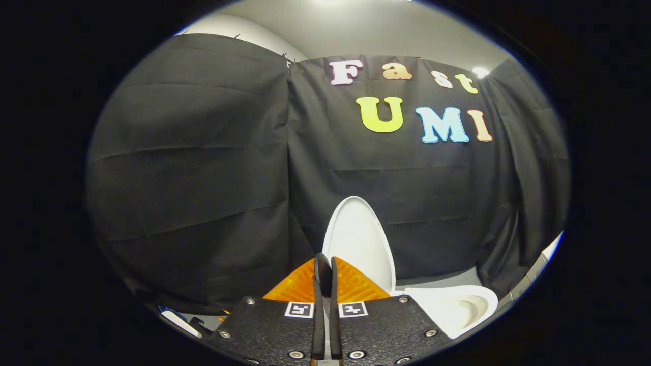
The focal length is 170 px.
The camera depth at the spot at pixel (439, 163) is 90.9 cm.
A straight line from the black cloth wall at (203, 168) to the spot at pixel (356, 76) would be 127.2 cm long.
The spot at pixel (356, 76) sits 101.4 cm from the camera.
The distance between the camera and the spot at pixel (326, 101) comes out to 104.4 cm.
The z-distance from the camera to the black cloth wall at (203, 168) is 56.8 cm.
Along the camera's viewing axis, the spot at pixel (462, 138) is 84.5 cm out.
